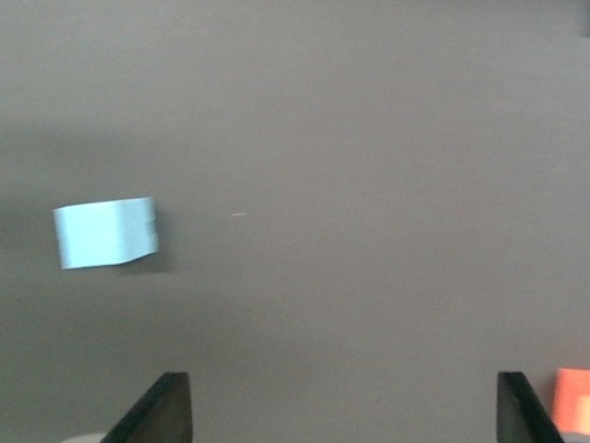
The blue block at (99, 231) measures 0.06m across.
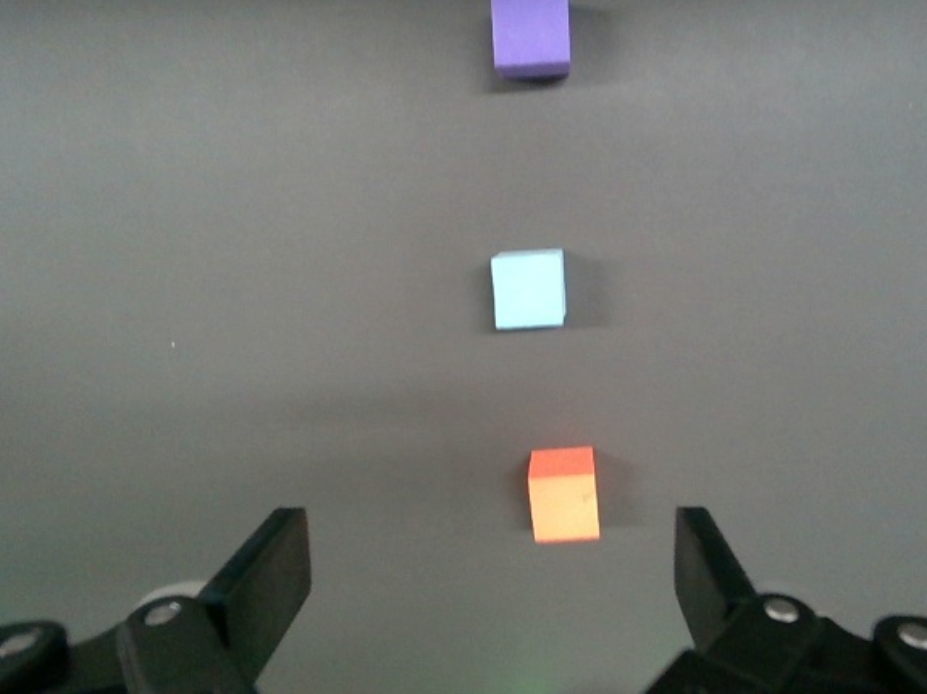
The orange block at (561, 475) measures 0.06m across.
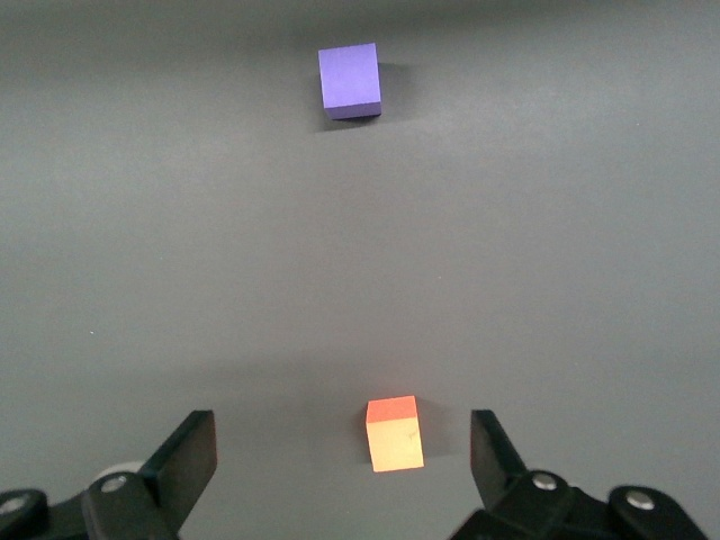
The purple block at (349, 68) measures 0.06m across.
